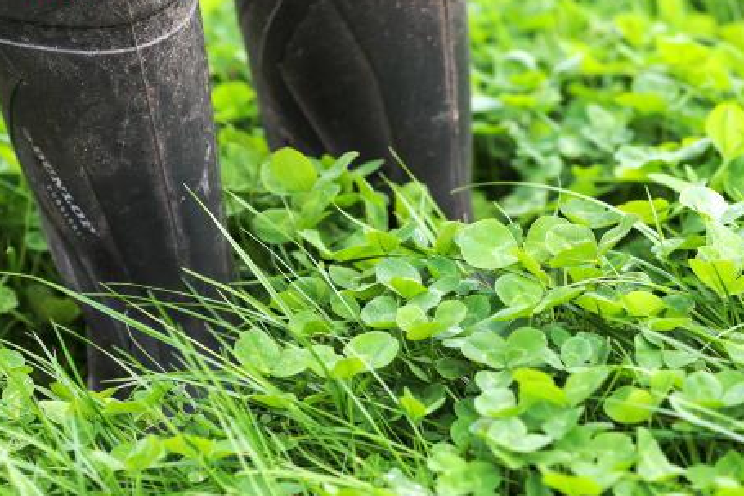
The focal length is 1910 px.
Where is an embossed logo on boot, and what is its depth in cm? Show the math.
Location: (61, 193)
Edges: (22, 130), (87, 236)
Span in pixels = √((87 − 22)² + (236 − 130)²) = 124 px
Physical span ≈ 8.0 cm
Depth = focal length × physical span ÷ span in pixels = 1910 × 8.0 ÷ 124 = 123.2 cm
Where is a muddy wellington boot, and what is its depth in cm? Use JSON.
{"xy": [107, 115], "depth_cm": 119.3}
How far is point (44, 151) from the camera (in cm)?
121.4
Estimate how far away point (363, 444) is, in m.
1.156
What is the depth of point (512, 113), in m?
1.501
